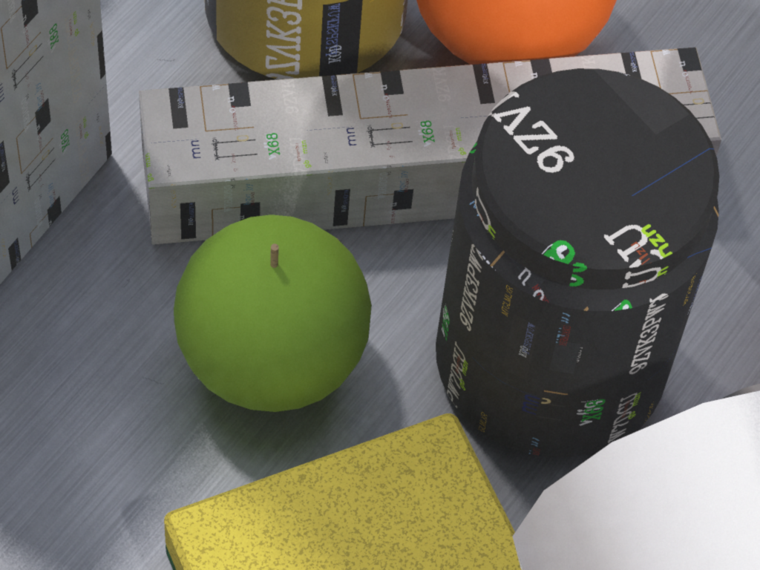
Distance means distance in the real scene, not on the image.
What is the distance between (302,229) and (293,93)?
7.1 cm

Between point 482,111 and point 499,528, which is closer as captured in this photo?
point 499,528

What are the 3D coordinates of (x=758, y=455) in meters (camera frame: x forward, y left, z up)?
(0.373, -0.063, -0.029)

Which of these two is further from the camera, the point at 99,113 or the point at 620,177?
the point at 99,113

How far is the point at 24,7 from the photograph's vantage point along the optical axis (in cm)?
68.0

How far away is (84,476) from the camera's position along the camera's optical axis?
73.1 centimetres

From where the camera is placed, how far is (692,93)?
30.83 inches

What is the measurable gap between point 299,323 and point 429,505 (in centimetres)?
7.0

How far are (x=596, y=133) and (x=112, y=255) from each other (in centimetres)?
19.5

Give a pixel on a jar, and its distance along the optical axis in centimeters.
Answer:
[575, 260], 64.5 centimeters

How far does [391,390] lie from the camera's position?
755 mm

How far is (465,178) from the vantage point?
68.0cm

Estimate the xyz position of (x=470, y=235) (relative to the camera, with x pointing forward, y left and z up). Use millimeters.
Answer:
(671, -27, 15)

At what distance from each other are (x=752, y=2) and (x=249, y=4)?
0.20 metres

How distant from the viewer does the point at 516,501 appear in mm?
735

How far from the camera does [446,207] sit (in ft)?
2.58

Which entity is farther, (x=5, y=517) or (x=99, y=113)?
(x=99, y=113)

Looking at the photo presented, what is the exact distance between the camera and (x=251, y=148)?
760 mm
